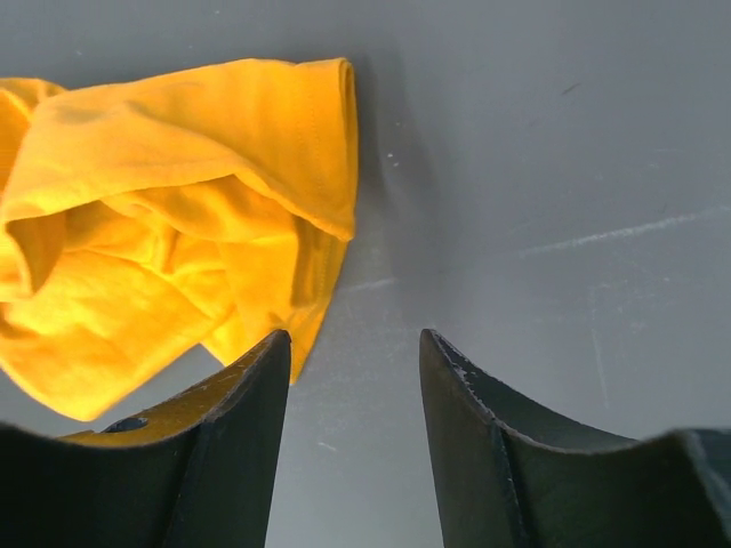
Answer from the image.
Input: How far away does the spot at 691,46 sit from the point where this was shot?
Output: 17.6cm.
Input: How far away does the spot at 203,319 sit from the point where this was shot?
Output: 24.7cm.
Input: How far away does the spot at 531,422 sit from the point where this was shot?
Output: 7.5cm.
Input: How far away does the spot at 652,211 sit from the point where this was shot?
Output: 19.1cm.
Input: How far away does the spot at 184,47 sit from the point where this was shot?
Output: 24.1cm.
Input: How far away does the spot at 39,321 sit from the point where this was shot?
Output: 25.1cm.
